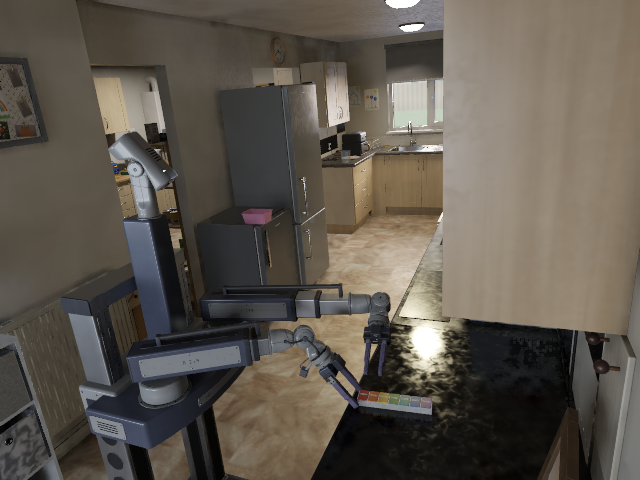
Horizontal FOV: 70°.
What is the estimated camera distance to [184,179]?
11.780ft

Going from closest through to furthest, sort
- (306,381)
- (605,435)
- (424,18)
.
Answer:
(605,435) < (306,381) < (424,18)

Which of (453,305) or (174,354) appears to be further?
(174,354)

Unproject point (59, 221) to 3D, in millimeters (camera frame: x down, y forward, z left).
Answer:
(-99, 2453, 1392)

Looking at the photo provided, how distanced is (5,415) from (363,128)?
19.245ft

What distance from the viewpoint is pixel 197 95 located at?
368.3 cm

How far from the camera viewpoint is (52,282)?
243.2cm

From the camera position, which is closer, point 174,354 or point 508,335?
point 174,354

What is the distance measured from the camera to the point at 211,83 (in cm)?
384.7

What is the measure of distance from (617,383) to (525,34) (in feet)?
2.040

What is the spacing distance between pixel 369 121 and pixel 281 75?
1460 millimetres

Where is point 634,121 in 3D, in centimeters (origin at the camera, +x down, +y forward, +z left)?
(-18.2, 70.6, -48.3)

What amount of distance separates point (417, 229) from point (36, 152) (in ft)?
14.530

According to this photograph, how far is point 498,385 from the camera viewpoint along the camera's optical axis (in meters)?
1.381

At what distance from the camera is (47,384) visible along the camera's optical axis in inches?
92.39

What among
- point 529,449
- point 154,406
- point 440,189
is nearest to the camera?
point 529,449

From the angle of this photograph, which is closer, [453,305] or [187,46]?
[453,305]

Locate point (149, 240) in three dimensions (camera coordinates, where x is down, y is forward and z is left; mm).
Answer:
(1, 1339, 497)

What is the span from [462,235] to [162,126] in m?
6.894

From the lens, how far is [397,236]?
5.637 metres

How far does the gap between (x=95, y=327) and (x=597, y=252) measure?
1.245 metres

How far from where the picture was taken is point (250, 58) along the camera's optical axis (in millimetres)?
4397

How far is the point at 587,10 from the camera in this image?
2.241ft
